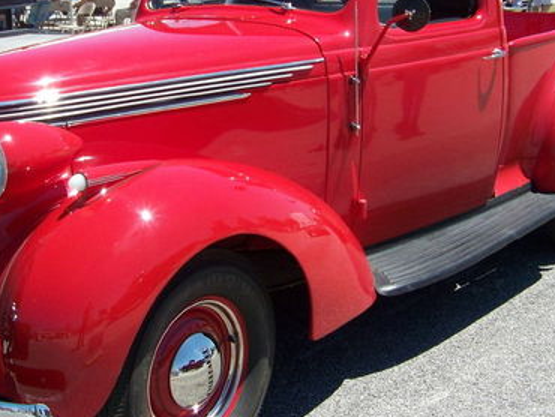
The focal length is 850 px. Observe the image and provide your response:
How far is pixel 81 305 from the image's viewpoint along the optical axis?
8.09 feet

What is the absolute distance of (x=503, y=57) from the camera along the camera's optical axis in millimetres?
4416

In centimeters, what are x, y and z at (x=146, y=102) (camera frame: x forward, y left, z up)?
(308, 48, 38)

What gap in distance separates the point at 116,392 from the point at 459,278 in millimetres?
2723

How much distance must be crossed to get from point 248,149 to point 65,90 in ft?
2.62

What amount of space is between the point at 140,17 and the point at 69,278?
2163 mm

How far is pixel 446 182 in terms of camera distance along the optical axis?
14.1 feet

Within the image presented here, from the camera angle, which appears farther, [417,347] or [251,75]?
[417,347]

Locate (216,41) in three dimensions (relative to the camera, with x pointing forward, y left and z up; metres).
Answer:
(3.43, 0.25, 0.68)

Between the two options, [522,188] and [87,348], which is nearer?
[87,348]

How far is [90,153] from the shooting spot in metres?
2.97

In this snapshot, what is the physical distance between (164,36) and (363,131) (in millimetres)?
965

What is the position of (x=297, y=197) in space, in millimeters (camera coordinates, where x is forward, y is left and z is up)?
(3190, -75, 43)

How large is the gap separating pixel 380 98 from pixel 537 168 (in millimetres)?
1451

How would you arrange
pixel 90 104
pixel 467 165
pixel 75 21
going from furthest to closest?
1. pixel 75 21
2. pixel 467 165
3. pixel 90 104

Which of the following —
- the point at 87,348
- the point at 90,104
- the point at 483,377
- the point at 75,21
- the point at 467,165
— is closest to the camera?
the point at 87,348

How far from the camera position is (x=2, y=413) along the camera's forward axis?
2417 mm

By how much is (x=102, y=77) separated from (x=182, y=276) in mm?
785

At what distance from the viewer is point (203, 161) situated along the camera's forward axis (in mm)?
3107

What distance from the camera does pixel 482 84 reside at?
14.2ft

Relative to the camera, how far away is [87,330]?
2459mm

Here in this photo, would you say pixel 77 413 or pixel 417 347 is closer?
pixel 77 413

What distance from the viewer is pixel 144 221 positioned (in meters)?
2.64
